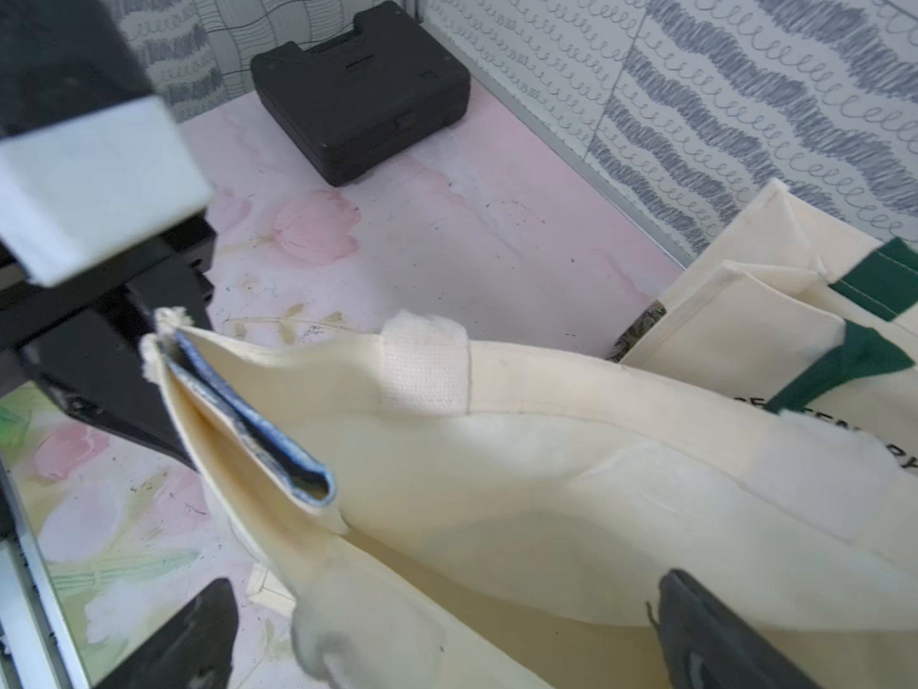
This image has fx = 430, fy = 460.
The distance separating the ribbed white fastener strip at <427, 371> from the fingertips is 9.1 centimetres.
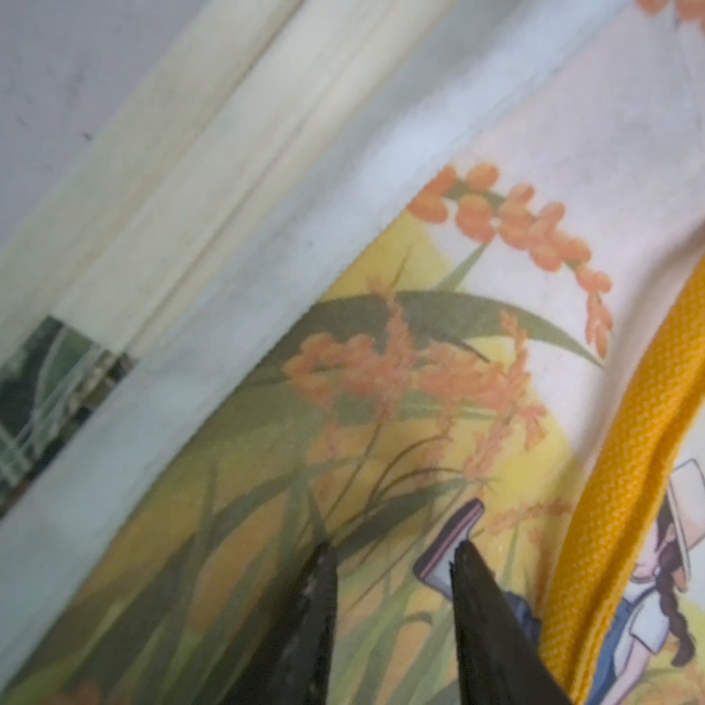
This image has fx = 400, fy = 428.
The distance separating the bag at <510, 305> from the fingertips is 6.7 centimetres.
